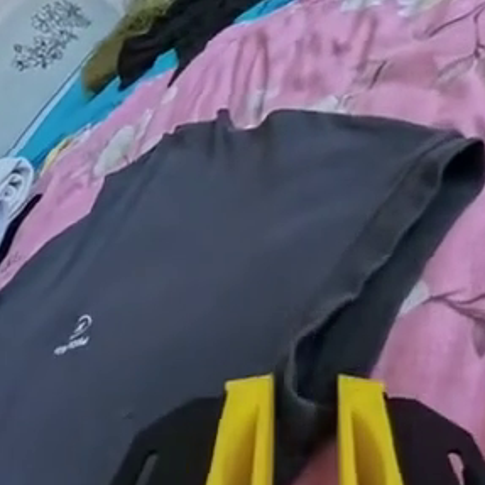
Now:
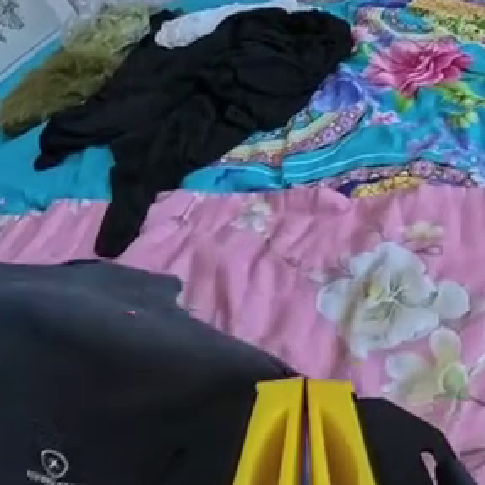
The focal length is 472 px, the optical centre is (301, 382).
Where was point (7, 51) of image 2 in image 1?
[81, 44]
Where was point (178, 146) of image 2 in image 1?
[227, 9]
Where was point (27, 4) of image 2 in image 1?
[88, 5]
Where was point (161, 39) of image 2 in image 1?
out of view
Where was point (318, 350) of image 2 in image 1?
[342, 24]
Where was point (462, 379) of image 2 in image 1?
out of view
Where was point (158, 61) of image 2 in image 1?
out of view
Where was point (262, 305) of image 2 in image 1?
[296, 29]
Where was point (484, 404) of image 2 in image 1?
out of view
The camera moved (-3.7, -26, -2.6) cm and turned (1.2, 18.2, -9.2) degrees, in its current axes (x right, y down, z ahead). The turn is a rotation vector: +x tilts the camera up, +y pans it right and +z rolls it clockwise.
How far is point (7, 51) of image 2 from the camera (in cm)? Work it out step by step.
Match in image 1: (81, 44)
Lens distortion: too large to triangulate
Depth by eye ≈ 106.7 cm
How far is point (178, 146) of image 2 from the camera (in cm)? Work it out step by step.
Match in image 1: (227, 9)
Lens distortion: too large to triangulate
Depth by eye ≈ 56.5 cm
